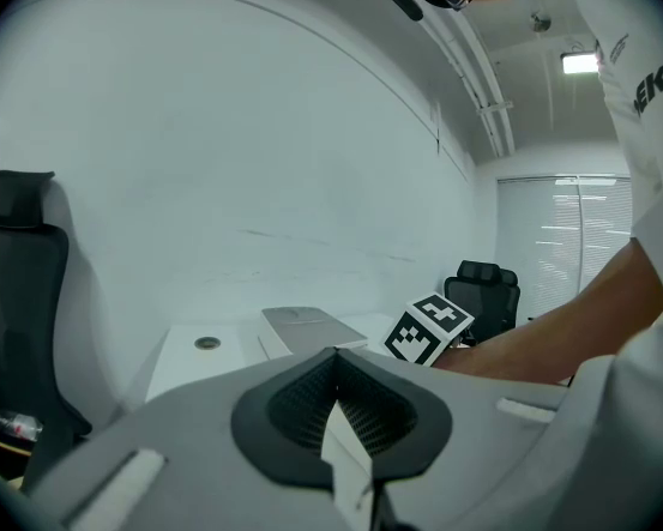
Q1. Quick check: how far is the spot at pixel [314, 312] from the spot at pixel [210, 175]?
1: 1013 mm
2: 533 mm
3: 280 mm
4: 1926 mm
A1. 2: 533 mm

Q2. What's the range from the camera to the spot at pixel [242, 168]?
1: 509 mm
2: 745 mm
A2. 1: 509 mm

Q3. How much more distant from the viewpoint is the spot at pixel [474, 130] than the spot at pixel [270, 336]?
1: 1504 mm
2: 346 mm
3: 722 mm
A3. 1: 1504 mm

